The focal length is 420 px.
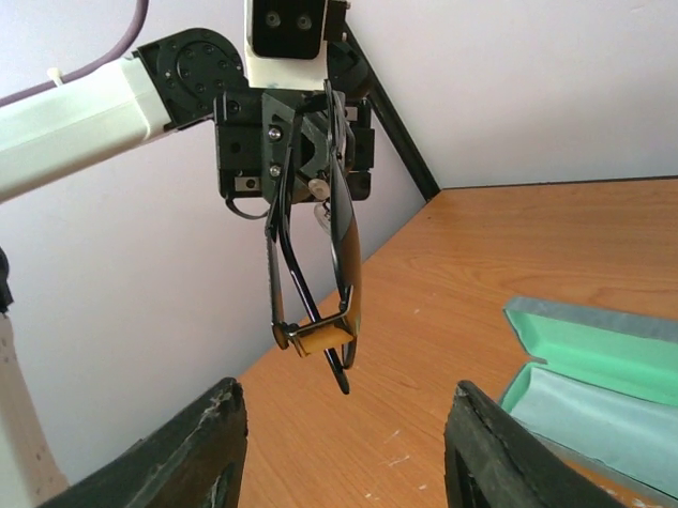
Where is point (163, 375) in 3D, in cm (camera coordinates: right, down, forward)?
(-29.7, 20.7, 70.8)

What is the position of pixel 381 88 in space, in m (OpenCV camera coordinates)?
(0.083, -0.323, 0.813)

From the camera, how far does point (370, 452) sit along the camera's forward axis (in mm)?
414

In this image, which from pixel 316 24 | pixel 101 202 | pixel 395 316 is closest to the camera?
pixel 316 24

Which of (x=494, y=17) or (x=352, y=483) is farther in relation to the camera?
(x=494, y=17)

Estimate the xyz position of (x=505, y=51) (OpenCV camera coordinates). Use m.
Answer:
(0.227, -0.277, 0.566)

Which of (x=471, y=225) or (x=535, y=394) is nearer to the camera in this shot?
(x=535, y=394)

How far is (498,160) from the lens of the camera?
27.95 inches

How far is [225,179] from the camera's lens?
0.859ft

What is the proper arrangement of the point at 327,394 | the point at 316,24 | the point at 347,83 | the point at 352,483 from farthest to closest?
1. the point at 327,394
2. the point at 352,483
3. the point at 347,83
4. the point at 316,24

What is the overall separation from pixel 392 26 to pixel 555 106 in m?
0.298

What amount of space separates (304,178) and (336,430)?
343 mm

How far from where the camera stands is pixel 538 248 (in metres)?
0.522

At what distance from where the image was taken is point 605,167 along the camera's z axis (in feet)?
1.863

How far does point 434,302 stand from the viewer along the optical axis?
55.5 cm

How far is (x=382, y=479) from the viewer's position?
1.251ft

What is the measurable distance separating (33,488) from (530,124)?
0.711m

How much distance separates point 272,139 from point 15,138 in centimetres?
18.6

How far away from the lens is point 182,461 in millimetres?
61

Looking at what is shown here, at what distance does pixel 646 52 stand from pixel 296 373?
1.881 feet

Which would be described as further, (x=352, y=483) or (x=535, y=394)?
(x=352, y=483)

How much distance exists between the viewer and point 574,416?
12.65 inches

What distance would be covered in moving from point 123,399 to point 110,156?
523mm
